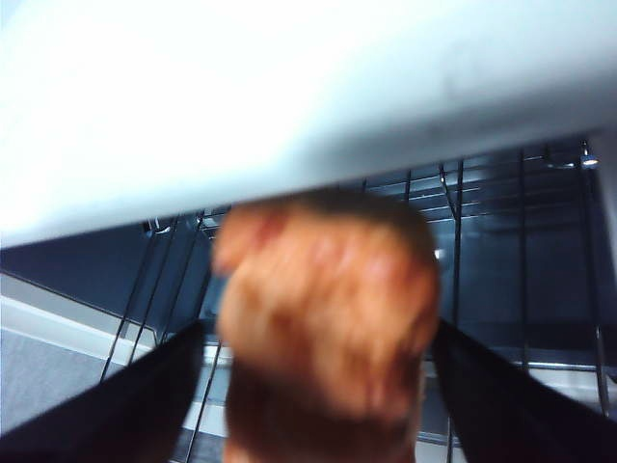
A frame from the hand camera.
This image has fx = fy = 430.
offset from gripper axis to the bread located at (323,319) - Right by 0.001 m; up by 0.019 m
